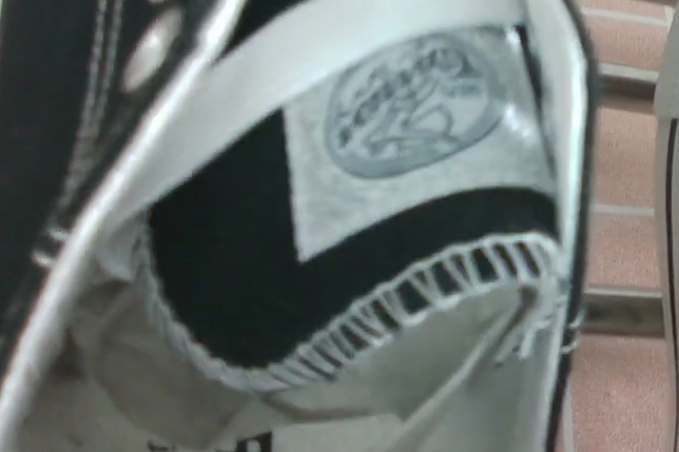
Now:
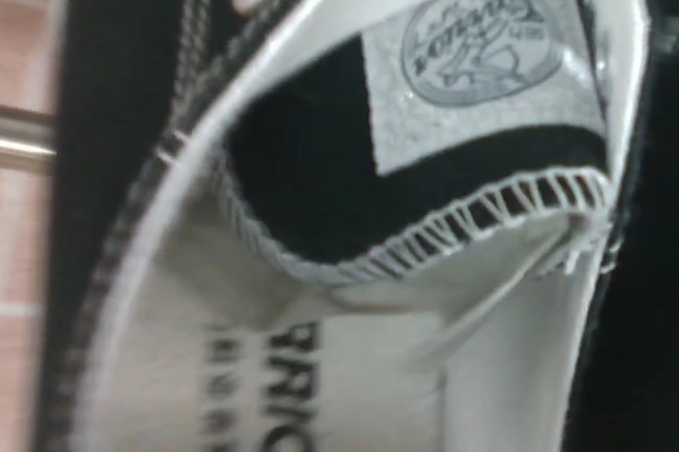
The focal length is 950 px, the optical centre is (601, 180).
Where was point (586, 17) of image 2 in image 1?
[533, 68]
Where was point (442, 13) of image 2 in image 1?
[368, 77]
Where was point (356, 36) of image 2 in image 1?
[277, 111]
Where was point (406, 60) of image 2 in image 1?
[330, 132]
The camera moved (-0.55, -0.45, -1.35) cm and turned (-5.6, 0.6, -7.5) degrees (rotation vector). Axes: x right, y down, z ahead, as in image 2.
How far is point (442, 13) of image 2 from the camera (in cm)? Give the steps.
Match in image 1: (368, 77)
Lens distortion: small
Corrected for the turn = (368, 77) rotated by (5.6, -0.6, 7.5) degrees = (375, -49)
Shift in x = 375 - 442 = -67 px
Pixels from centre = 375 - 601 = -226 px
Depth = (focal length · move right - pixels from centre · move ahead) / shift = (950 · (-0.55) - (-226) · (-1.35)) / (-67) = (-522.5 - 305.1) / (-67) = -827.6 / (-67) = 12.4 cm
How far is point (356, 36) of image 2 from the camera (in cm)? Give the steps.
Match in image 1: (277, 111)
Lens distortion: small
Corrected for the turn = (277, 111) rotated by (5.6, -0.6, 7.5) degrees = (279, -27)
Shift in x = 279 - 356 = -77 px
Pixels from centre = 279 - 601 = -322 px
Depth = (focal length · move right - pixels from centre · move ahead) / shift = (950 · (-0.55) - (-322) · (-1.35)) / (-77) = (-522.5 - 434.7) / (-77) = -957.2 / (-77) = 12.4 cm
